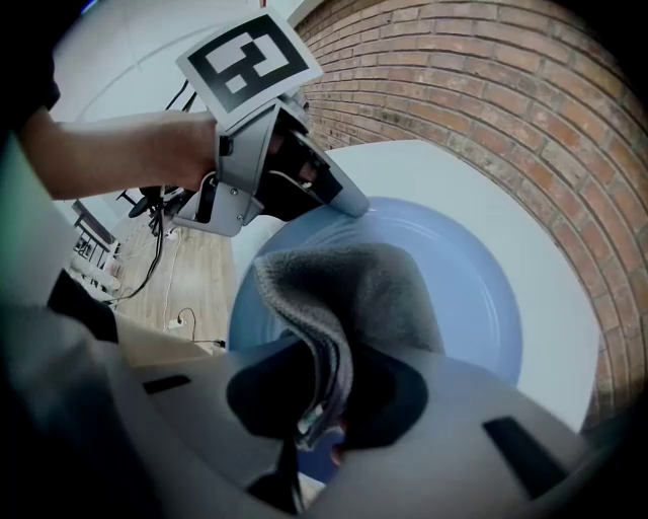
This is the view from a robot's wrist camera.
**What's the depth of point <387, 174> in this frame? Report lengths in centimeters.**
The camera is 26.9 cm from point <387, 174>.

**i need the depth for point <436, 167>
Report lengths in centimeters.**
Around 29.1 cm.

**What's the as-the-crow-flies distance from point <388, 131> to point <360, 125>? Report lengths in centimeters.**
Best guess: 19.8 cm.

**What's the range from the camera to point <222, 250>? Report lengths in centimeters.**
Maybe 118.9 cm.

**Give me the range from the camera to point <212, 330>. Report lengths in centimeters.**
Maybe 85.6 cm.

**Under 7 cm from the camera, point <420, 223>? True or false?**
false

